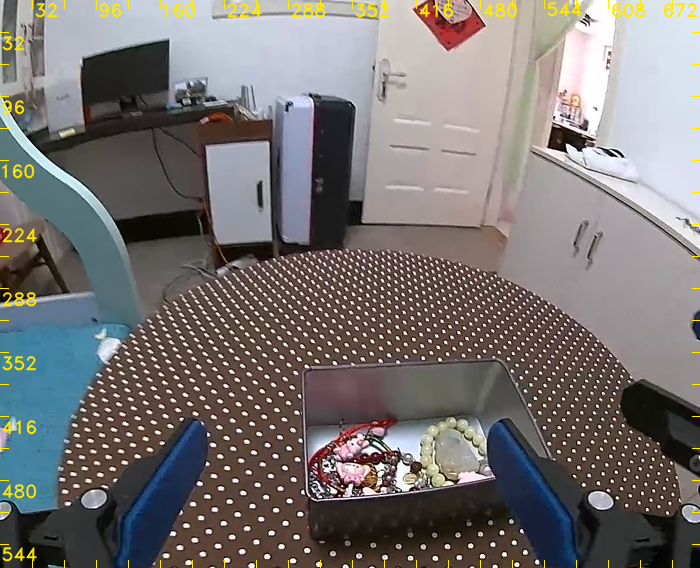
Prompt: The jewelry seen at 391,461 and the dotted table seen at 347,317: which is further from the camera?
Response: the dotted table

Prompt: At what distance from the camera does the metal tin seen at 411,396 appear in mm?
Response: 258 mm

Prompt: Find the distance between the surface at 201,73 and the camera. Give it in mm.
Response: 1658 mm

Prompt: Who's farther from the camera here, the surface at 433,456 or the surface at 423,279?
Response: the surface at 423,279

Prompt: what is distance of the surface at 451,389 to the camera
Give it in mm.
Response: 259 mm

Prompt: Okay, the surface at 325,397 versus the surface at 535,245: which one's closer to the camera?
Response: the surface at 325,397

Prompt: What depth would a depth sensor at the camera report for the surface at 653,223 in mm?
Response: 719 mm

